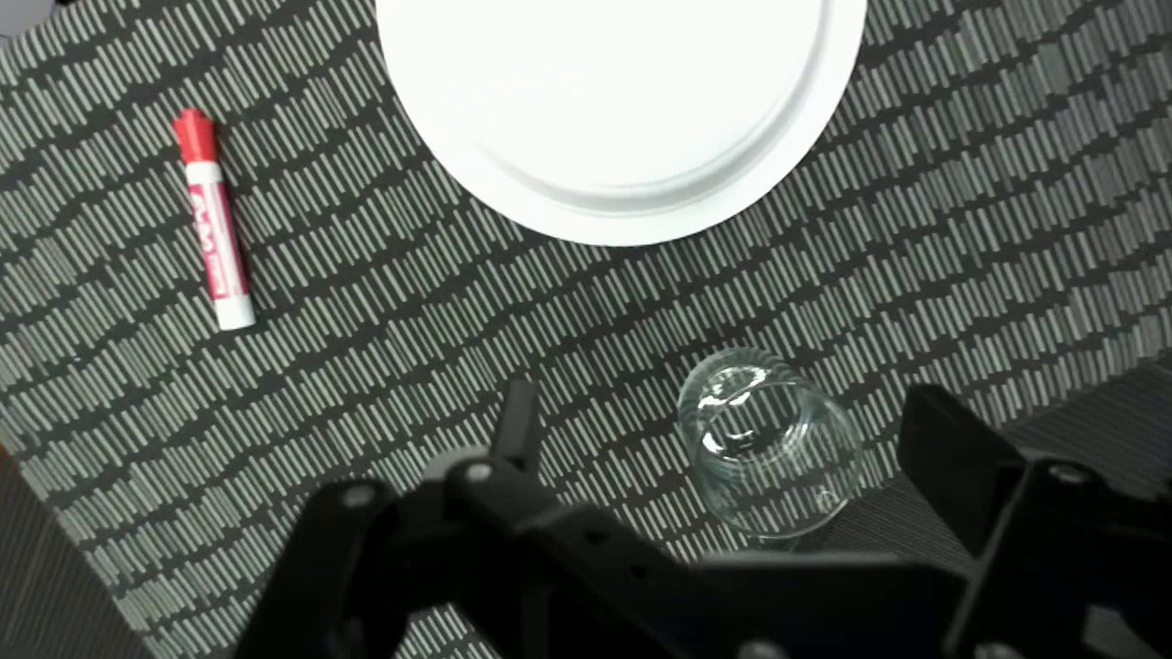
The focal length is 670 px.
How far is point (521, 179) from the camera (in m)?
0.378
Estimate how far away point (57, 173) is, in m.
0.373
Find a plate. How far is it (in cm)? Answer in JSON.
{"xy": [623, 100], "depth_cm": 37.1}
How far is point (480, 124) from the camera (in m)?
0.370
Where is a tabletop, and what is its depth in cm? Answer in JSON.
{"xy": [365, 275], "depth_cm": 39.0}
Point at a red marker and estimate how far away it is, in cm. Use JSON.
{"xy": [216, 229], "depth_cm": 37.1}
